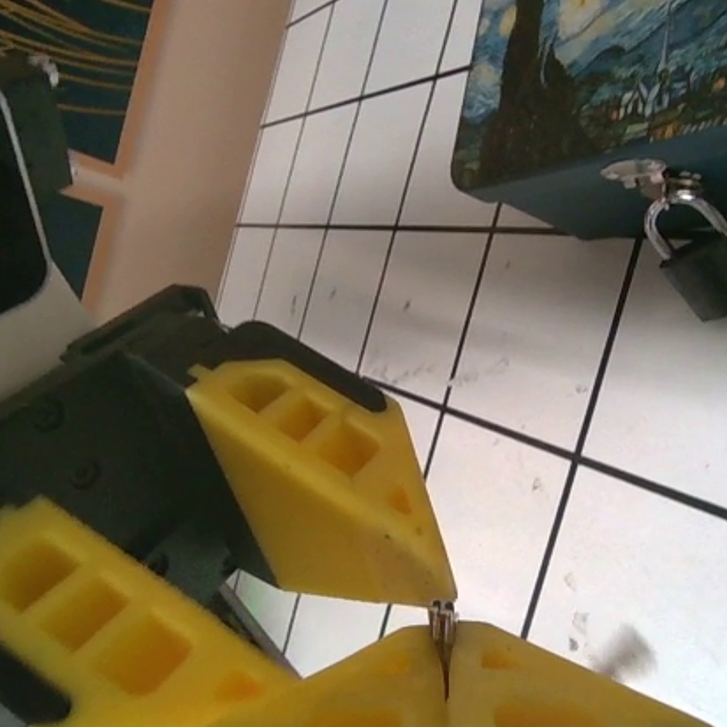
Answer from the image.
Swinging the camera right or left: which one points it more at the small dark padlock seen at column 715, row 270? right
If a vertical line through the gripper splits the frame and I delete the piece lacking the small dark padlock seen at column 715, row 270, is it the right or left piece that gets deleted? left
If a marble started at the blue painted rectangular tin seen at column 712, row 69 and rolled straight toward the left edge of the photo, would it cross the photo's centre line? yes
